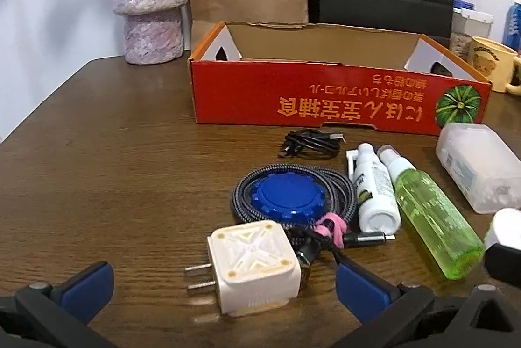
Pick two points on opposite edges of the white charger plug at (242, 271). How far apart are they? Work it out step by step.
Real span ≈ 4.9 cm
Opposite edges: (232, 226), (252, 312)
Span in pixels = sqrt((252 - 232)^2 + (312 - 226)^2) = 88 px
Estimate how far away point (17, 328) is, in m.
0.080
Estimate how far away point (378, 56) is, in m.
0.500
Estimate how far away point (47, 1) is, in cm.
59.9
